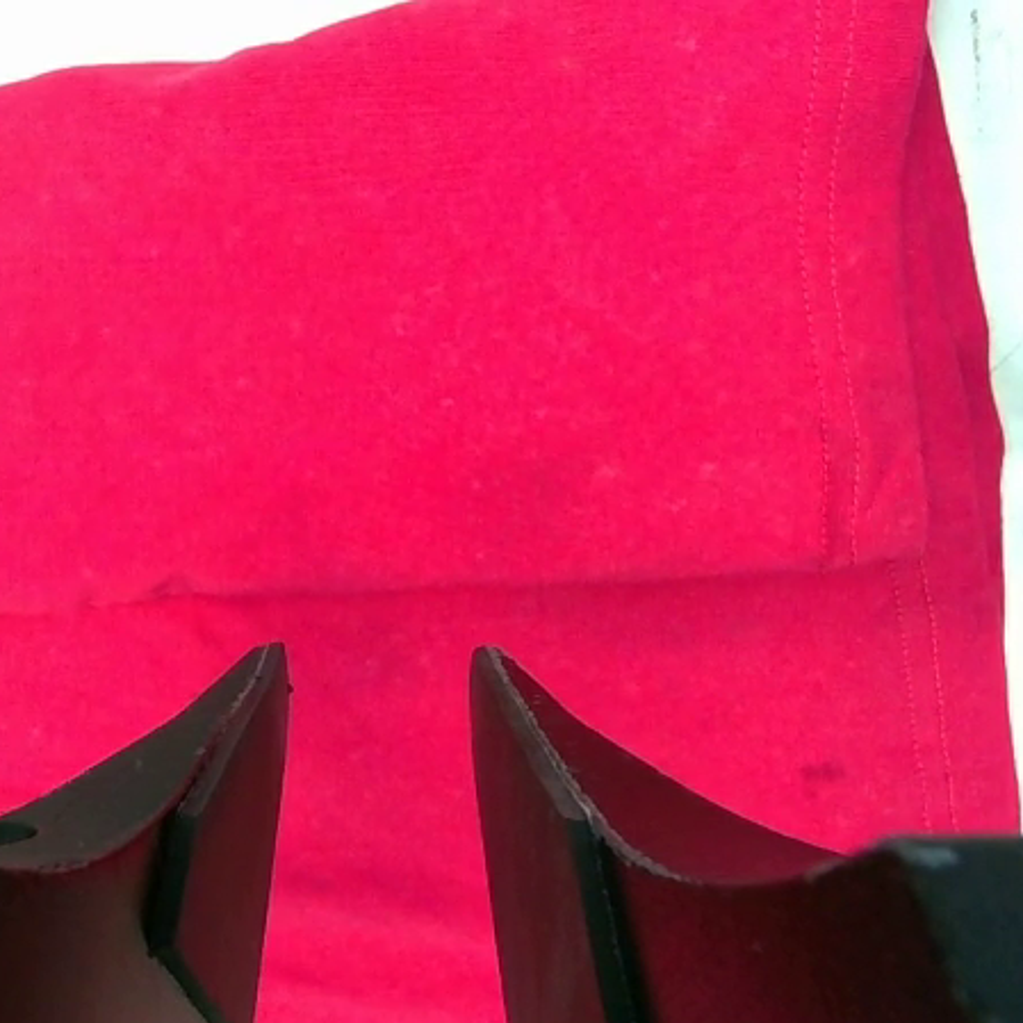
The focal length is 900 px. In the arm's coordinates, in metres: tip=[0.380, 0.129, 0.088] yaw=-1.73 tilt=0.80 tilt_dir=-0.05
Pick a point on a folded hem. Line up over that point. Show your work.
Folded hem: pixel (550, 570)
Spot straight below the gripper: (413, 609)
Offset right in the image ≈ 0.033 m
Offset up in the image ≈ 0.010 m
Image right, in the arm's axes = (cos(yaw), sin(yaw)) = (cos(-1.73), sin(-1.73)) = (-0.159, -0.987)
Image up, in the arm's axes = (-sin(yaw), cos(yaw)) = (0.987, -0.159)
Move = offset right × image right + offset up × image up = 0.033 × (-0.159, -0.987) + 0.010 × (0.987, -0.159) = (0.005, -0.034) m
Target = tip + move = (0.380, 0.129) + (0.005, -0.034) = (0.385, 0.095) m
Length of the move = √(0.005² + (-0.034)²) = 0.034 m
Lined up before moving (within 0.02 m)? 0.034 ≥ 0.02, so no
